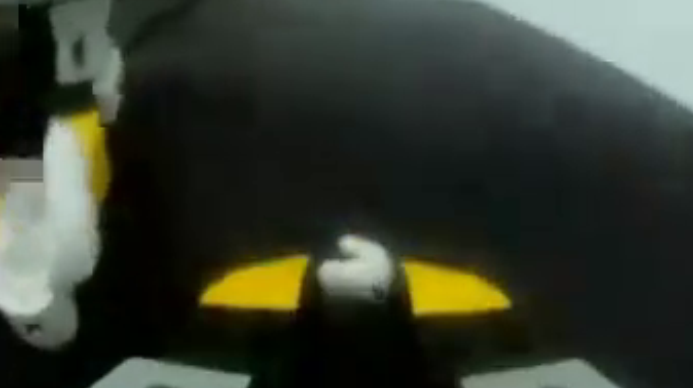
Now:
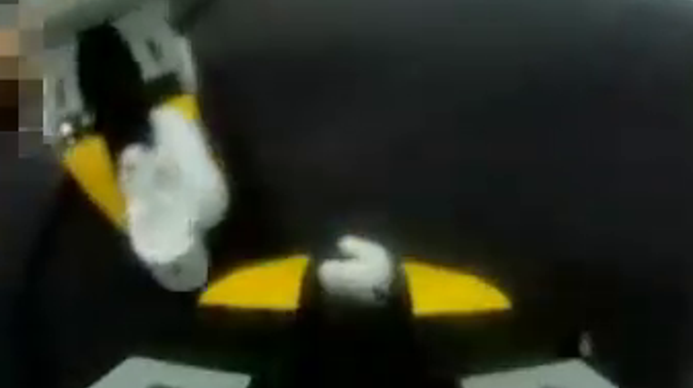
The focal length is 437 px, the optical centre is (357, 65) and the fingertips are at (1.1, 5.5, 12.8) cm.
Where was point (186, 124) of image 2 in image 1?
[78, 149]
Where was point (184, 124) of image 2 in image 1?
[75, 148]
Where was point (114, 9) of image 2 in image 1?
out of view
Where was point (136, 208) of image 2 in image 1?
[2, 241]
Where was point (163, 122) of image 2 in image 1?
[54, 141]
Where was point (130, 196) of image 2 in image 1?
out of view
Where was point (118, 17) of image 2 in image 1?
[53, 5]
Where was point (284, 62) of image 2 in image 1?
[232, 95]
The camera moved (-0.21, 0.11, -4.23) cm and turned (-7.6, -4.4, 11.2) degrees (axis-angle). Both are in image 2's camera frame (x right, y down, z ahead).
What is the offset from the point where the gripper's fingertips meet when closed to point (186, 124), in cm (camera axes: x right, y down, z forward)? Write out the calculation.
Same point in image 1: (78, 149)
Lens distortion: too large to triangulate
Depth ≈ 14.9 cm
Right of the camera ≈ -6.2 cm
Down from the camera ≈ 2.1 cm
From the fingertips = (right, down, depth) − fingertips = (-6.2, 2.1, 14.9) − (1.1, 5.5, 12.8) = (-7.3, -3.4, 2.1) cm
Would the fingertips close on that exact spot? no
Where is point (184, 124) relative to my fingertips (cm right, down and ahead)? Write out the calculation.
Same point in image 1: (75, 148)
Lens distortion: too large to triangulate
Depth ≈ 14.9 cm
Right of the camera ≈ -6.3 cm
Down from the camera ≈ 2.1 cm
From the fingertips = (right, down, depth) − fingertips = (-6.3, 2.1, 14.9) − (1.1, 5.5, 12.8) = (-7.4, -3.4, 2.1) cm
Would the fingertips close on that exact spot? no
